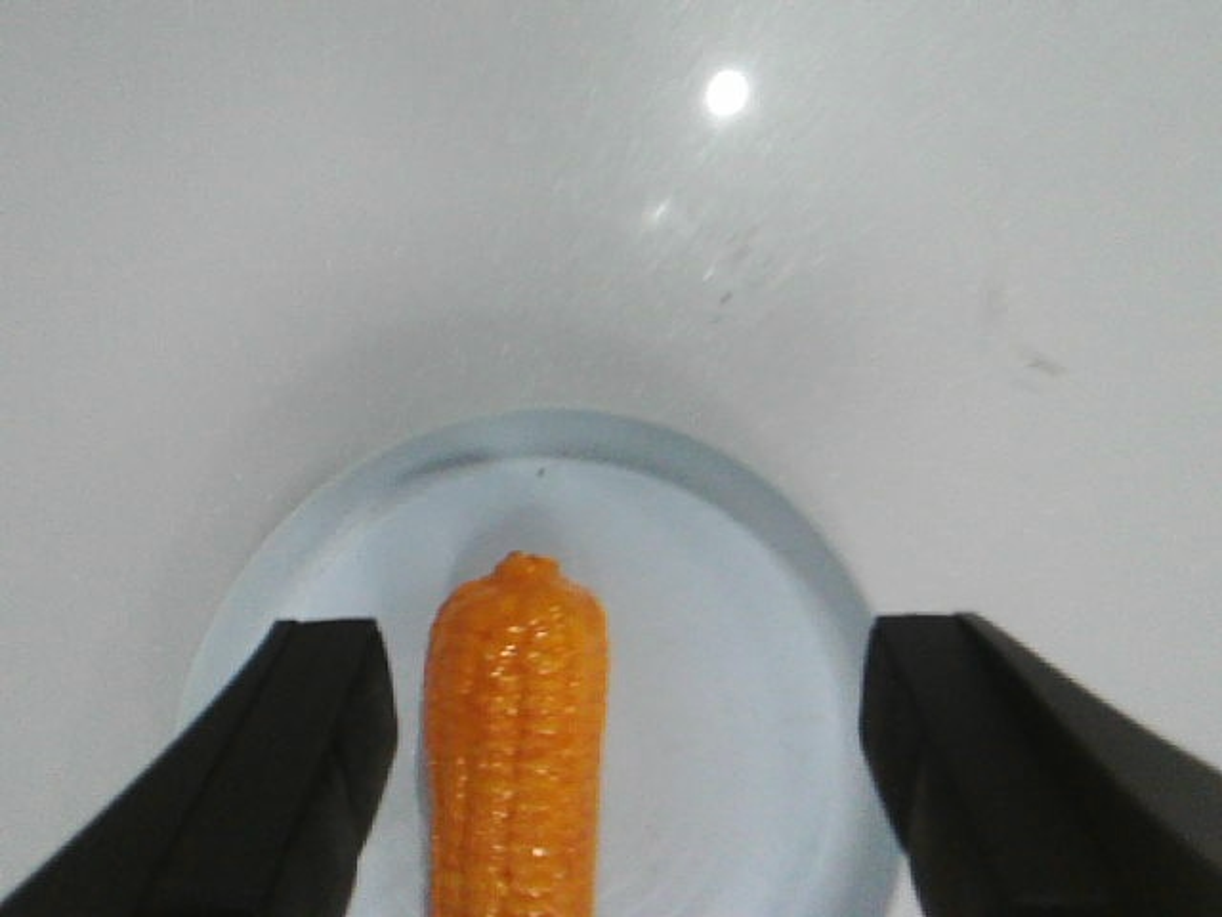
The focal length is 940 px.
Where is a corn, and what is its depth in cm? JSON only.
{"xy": [516, 673], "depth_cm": 21.4}
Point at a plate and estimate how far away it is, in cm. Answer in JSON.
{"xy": [739, 810], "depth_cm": 25.4}
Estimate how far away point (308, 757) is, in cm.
8.6
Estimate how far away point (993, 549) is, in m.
0.265
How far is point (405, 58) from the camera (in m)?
0.271
